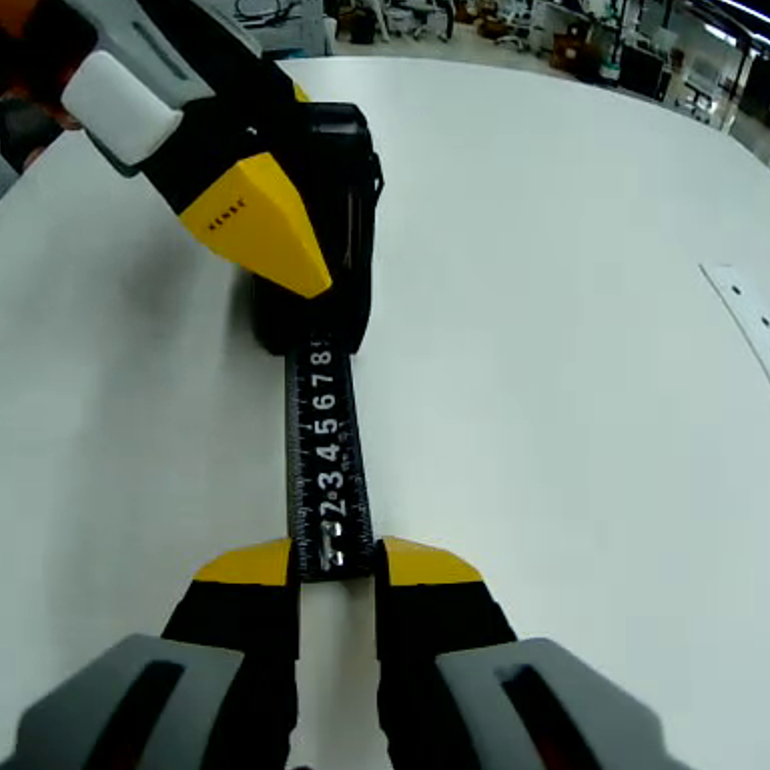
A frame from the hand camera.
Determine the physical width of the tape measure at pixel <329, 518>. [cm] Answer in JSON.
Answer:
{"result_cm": 2.2}
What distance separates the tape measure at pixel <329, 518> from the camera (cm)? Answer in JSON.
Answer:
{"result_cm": 11.6}
